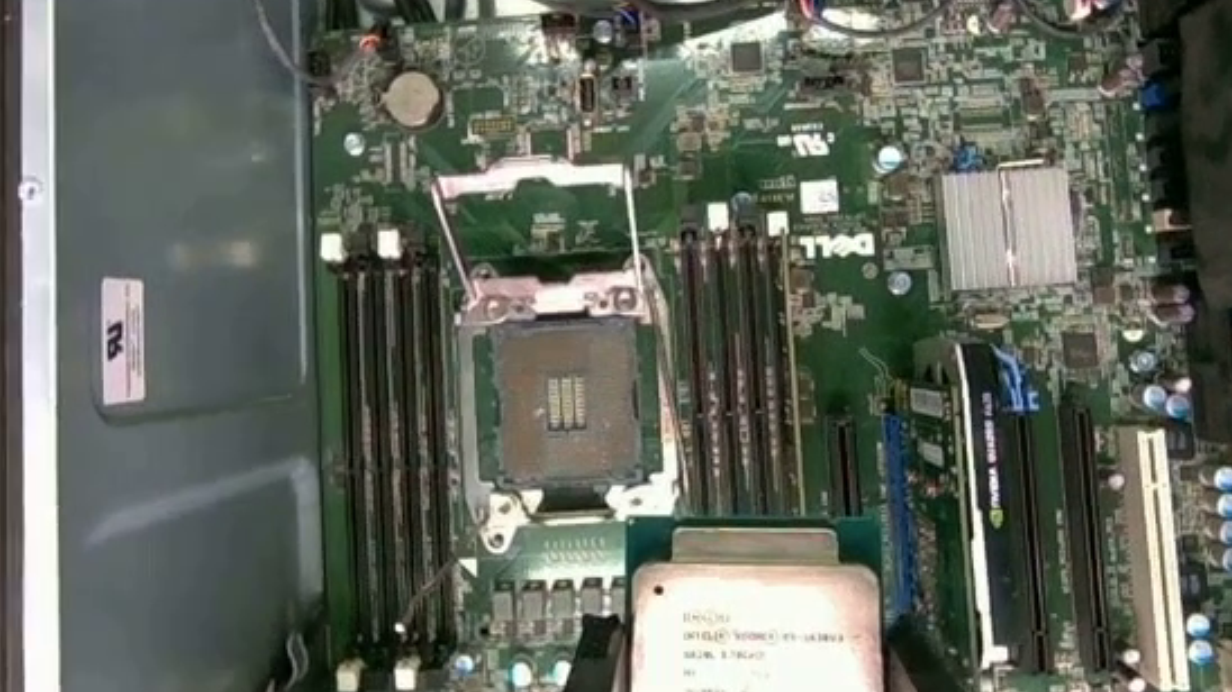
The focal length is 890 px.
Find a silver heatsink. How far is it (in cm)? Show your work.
Location: (1003, 219)
Edges: (943, 234), (1070, 222)
Size in the image = √((1070 − 943)² + (234 − 222)²) = 128 px
Real size ≈ 4.5 cm
Distance from the camera = focal length × real size / size in the image = 890 × 4.5 / 128 = 31.3 cm
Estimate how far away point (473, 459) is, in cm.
31.7
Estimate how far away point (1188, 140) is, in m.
0.289
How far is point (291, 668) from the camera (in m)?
0.295
